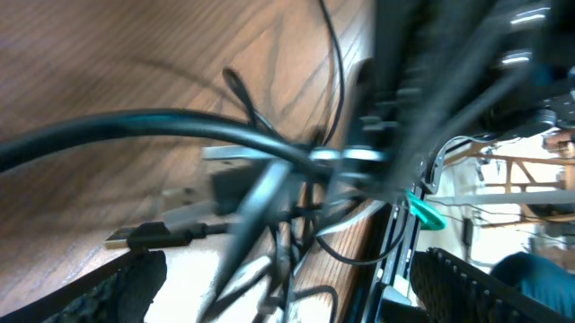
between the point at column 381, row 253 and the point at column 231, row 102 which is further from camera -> The point at column 381, row 253
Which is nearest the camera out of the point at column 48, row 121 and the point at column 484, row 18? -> The point at column 484, row 18
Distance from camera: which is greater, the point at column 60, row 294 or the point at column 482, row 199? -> The point at column 482, row 199
